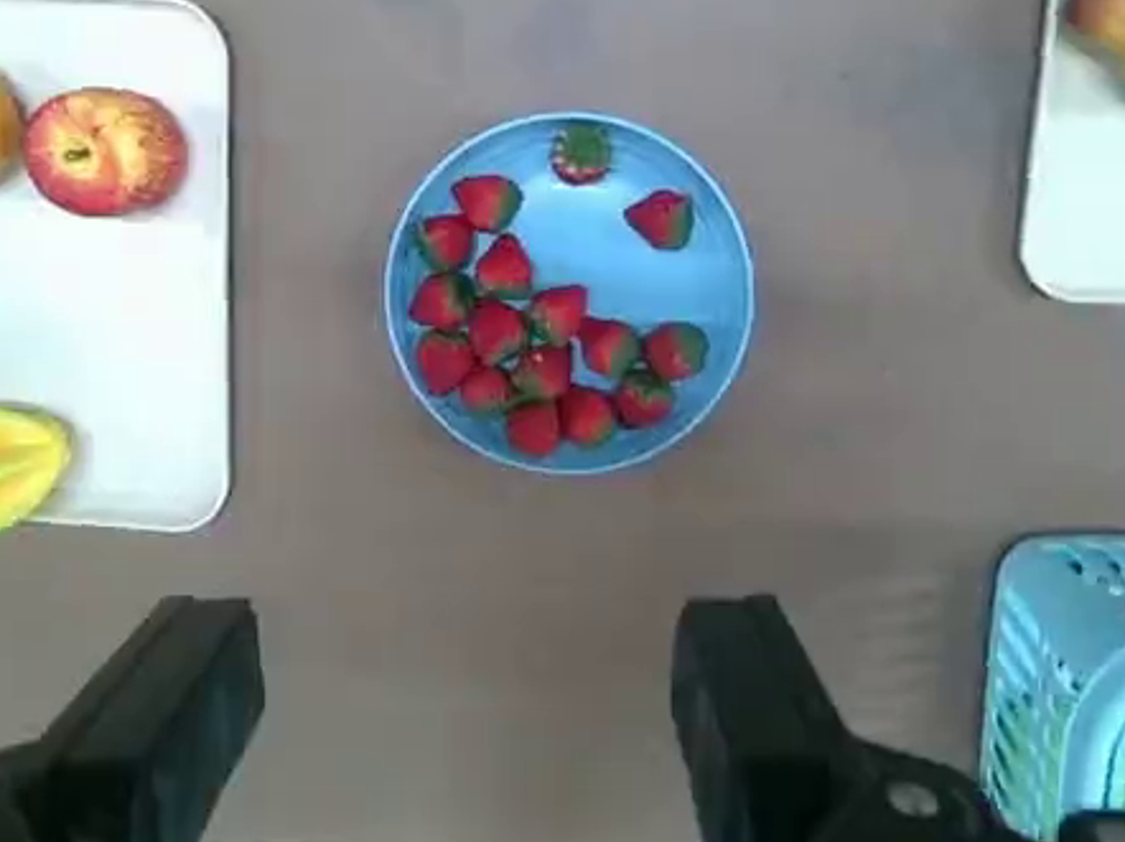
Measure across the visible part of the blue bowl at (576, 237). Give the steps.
True span ≈ 19.8 cm
Edge pixels: (385, 292), (752, 292)
Span in pixels = 752 - 385 = 367 px
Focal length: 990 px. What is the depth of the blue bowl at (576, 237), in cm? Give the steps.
Depth = focal length × true span / span in pixels = 990 × 19.8 / 367 = 53.4 cm
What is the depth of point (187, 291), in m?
0.56
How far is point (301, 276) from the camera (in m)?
0.56
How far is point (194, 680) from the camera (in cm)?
11.2
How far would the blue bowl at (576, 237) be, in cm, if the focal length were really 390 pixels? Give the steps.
Depth = focal length × true span / span in pixels = 390 × 19.8 / 367 = 21.0 cm
